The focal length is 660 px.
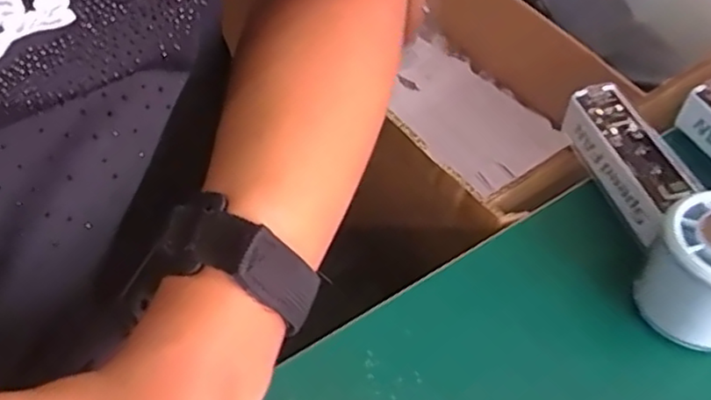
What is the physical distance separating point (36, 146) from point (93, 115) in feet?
0.080

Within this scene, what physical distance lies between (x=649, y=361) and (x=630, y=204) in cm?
8.1

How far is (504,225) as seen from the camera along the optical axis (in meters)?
0.384

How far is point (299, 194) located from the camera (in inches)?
10.16

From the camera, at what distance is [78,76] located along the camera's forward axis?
0.211m

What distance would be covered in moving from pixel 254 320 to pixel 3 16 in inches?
5.08

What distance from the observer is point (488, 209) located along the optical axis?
1.270 feet

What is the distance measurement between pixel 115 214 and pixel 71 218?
1.8 cm

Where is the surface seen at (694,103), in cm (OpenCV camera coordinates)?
(19.8, -5.8, 40.9)

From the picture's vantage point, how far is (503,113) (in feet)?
2.761

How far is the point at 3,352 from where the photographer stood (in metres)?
0.265

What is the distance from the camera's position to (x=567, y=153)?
42.1cm

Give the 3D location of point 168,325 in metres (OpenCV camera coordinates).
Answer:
(-0.065, 0.043, 0.220)

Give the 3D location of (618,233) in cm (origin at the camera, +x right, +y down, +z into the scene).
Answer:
(14.4, 1.9, 38.2)

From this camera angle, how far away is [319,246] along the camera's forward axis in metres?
0.268

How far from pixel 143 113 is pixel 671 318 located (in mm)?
264

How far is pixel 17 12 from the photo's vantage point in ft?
0.573
